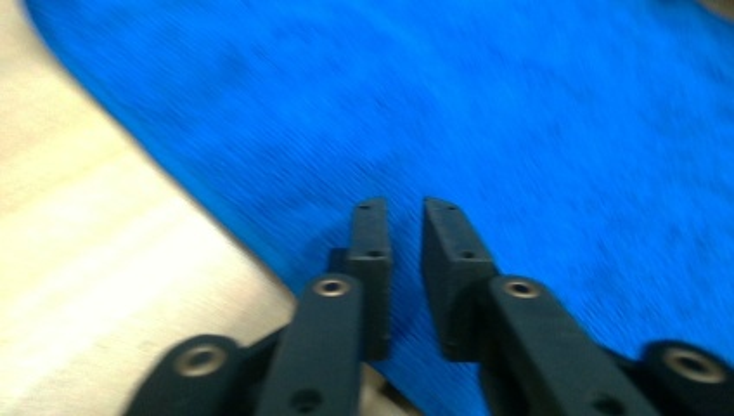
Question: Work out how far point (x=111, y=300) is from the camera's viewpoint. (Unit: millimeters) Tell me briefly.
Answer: Relative to the camera, point (x=111, y=300) sits at a depth of 114 mm.

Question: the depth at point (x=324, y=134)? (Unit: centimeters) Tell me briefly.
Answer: Looking through the camera, point (x=324, y=134) is about 14.6 cm away.

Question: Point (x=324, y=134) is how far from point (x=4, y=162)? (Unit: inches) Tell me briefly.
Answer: The vector from point (x=4, y=162) to point (x=324, y=134) has a length of 4.3 in.

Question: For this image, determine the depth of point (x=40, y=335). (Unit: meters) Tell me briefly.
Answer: Looking through the camera, point (x=40, y=335) is about 0.107 m away.

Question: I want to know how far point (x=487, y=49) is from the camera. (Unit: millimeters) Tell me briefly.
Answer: Point (x=487, y=49) lies at roughly 193 mm from the camera.

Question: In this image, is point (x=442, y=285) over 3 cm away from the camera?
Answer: yep

